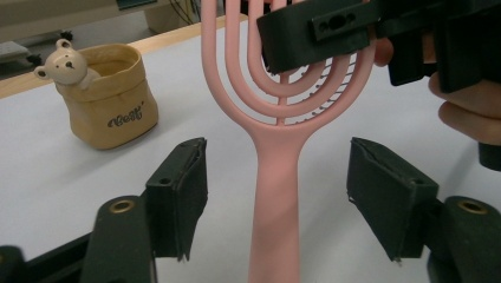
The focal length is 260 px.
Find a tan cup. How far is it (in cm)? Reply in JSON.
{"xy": [111, 109], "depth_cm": 23.2}
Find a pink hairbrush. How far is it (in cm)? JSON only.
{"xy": [279, 137], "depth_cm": 12.1}
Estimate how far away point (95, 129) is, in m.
0.238
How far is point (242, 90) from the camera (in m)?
0.114
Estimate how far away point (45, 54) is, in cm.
155.0
